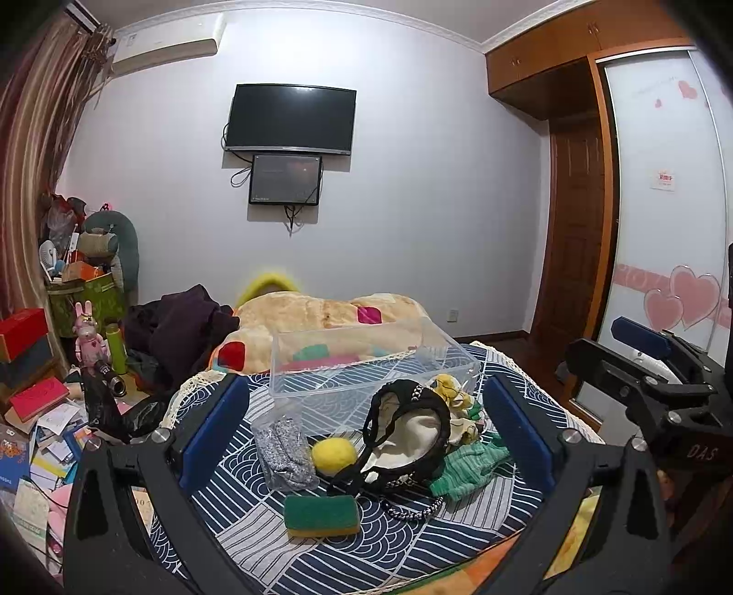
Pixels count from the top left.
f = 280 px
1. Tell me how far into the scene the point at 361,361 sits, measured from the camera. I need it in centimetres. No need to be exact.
Approx. 47 centimetres
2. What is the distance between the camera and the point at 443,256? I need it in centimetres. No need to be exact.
Approx. 190 centimetres
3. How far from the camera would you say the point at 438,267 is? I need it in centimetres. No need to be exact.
Approx. 191 centimetres
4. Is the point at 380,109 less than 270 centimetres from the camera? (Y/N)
Y
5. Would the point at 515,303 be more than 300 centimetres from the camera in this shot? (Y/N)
N
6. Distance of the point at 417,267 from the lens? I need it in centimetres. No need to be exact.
Approx. 187 centimetres
